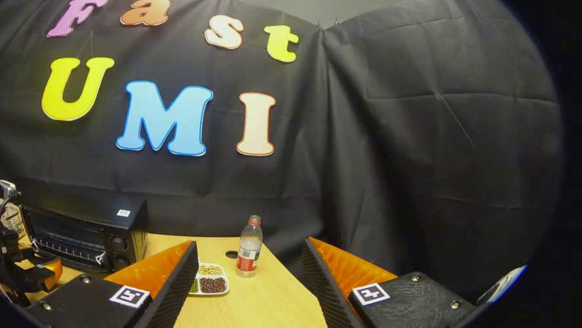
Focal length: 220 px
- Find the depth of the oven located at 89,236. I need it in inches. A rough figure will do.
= 12
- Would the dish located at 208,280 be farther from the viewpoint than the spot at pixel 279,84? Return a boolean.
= false
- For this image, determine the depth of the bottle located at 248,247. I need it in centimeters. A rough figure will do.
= 47
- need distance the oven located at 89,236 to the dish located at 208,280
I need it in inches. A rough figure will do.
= 13
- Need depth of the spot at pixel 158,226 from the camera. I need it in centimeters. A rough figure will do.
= 63
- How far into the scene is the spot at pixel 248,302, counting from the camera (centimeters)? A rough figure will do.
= 38
